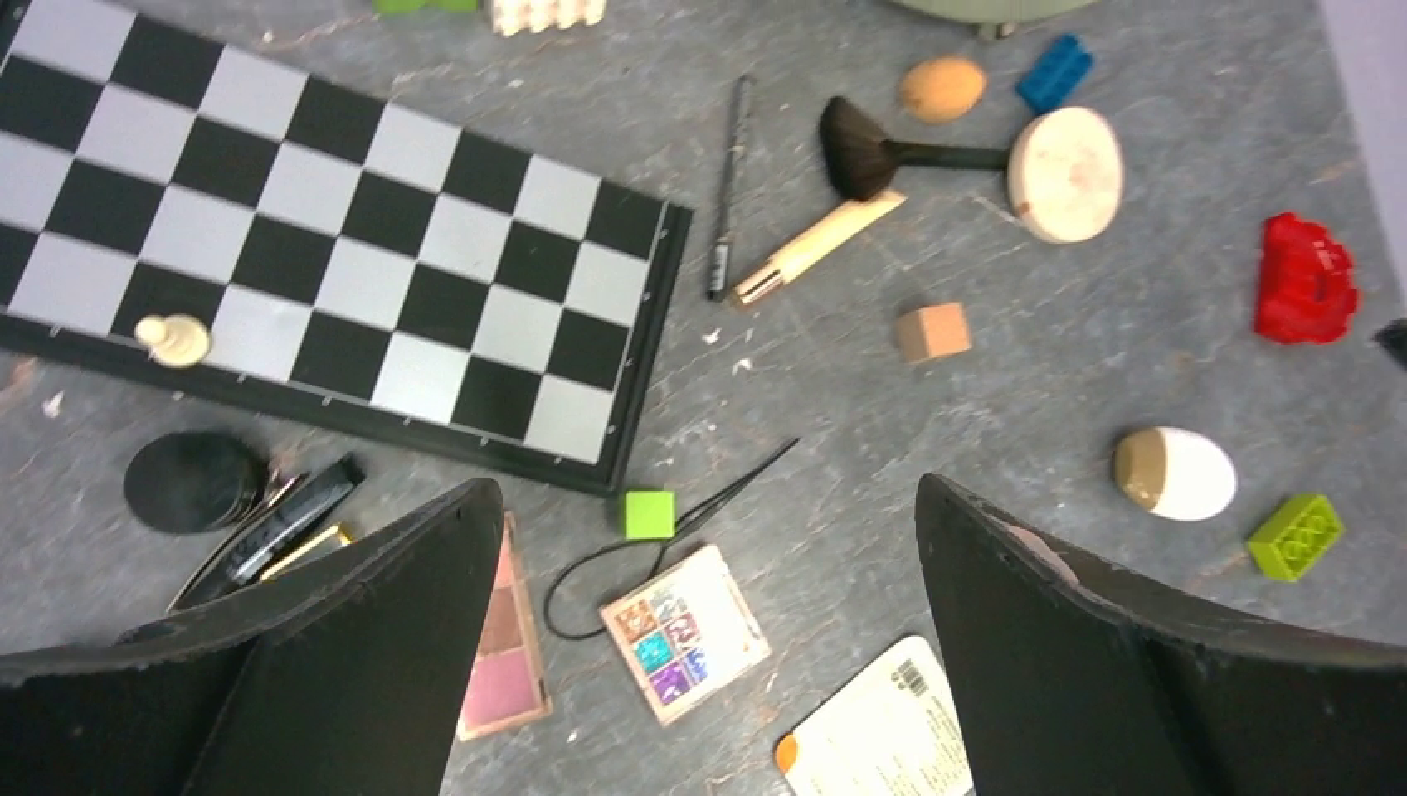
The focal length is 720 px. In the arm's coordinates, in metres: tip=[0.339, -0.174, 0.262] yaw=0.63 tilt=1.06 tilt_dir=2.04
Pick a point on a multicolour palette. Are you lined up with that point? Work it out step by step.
Multicolour palette: pixel (681, 626)
Going straight down, the gripper lands at: (584, 504)
Error right in the picture ≈ 0.052 m
Error up in the picture ≈ -0.065 m
Picture right, in the arm's axes = (cos(yaw), sin(yaw)) = (cos(0.63), sin(0.63)) = (0.808, 0.589)
Picture up, in the arm's axes = (-sin(yaw), cos(yaw)) = (-0.589, 0.808)
Move = error right × picture right + error up × picture up = 0.052 × (0.808, 0.589) + (-0.065) × (-0.589, 0.808) = (0.080, -0.022) m
Goal = tip + move = (0.339, -0.174) + (0.080, -0.022) = (0.419, -0.196) m
Length of the move = √(0.080² + (-0.022)²) = 0.083 m
Lined up (within 0.02 m)? 0.083 ≥ 0.02, so no
